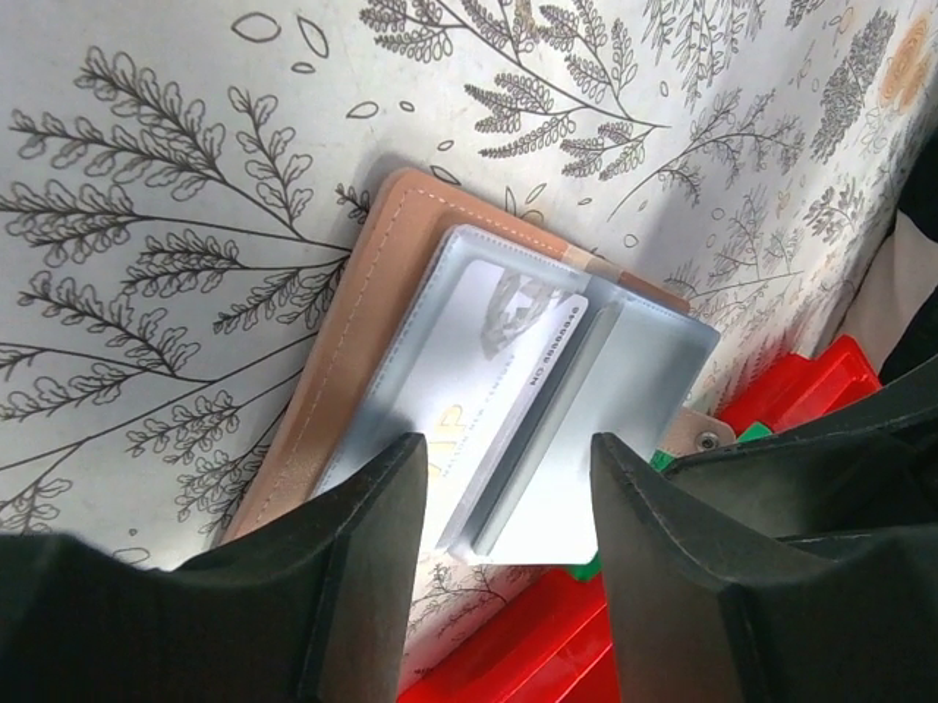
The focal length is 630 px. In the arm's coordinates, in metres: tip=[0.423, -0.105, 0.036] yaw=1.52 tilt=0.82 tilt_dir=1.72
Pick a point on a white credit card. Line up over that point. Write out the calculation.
White credit card: at (509, 315)
Going straight down, the gripper lands at: (470, 408)
Gap right in the image: about 0.013 m
Gap up in the image: about 0.023 m
Image right, in the arm's axes = (cos(yaw), sin(yaw)) = (cos(1.52), sin(1.52)) = (0.051, 0.999)
Image up, in the arm's axes = (-sin(yaw), cos(yaw)) = (-0.999, 0.051)
Move = gap right * image right + gap up * image up = 0.013 * (0.051, 0.999) + 0.023 * (-0.999, 0.051) = (-0.022, 0.014) m
Target = tip + move = (0.423, -0.105) + (-0.022, 0.014) = (0.401, -0.091) m
Distance to move = sqrt((-0.022)^2 + 0.014^2) = 0.026 m
Lined up already (within 0.02 m)? 0.026 >= 0.02, so no
